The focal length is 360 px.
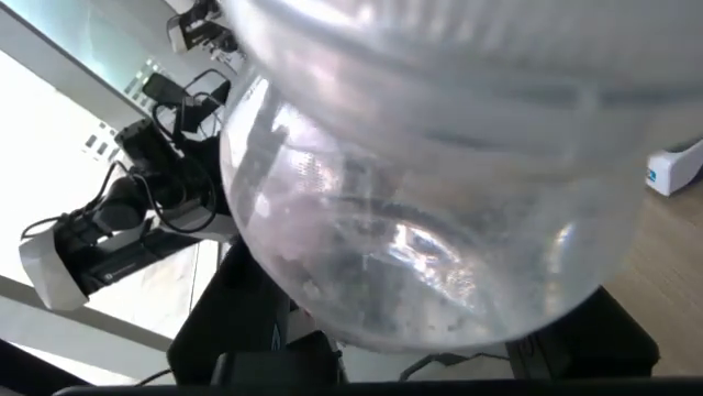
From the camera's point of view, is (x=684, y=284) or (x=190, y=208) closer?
(x=684, y=284)

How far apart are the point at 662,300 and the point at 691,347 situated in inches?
1.81

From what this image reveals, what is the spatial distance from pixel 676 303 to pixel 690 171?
0.136 metres

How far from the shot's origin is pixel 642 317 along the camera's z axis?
1.184 ft

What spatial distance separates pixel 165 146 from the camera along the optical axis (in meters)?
0.456

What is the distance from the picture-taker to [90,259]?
0.493 m

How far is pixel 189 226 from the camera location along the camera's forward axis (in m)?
0.479

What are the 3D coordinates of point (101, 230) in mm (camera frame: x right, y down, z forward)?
(-334, 47, 479)

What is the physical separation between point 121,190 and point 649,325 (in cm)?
61.6

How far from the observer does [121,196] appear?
0.456 metres

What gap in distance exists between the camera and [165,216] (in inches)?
18.64

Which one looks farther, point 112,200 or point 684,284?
point 112,200

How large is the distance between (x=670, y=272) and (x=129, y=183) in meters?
0.635

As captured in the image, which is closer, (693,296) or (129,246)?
(693,296)

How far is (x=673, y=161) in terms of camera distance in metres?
0.367

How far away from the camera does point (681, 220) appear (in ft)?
1.302

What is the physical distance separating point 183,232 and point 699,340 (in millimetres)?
574

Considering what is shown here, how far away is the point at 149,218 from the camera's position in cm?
48.9

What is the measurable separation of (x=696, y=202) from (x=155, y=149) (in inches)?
25.19

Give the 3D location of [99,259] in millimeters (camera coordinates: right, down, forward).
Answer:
(-348, 88, 494)

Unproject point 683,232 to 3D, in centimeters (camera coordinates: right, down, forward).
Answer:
(36.6, 4.1, 38.9)
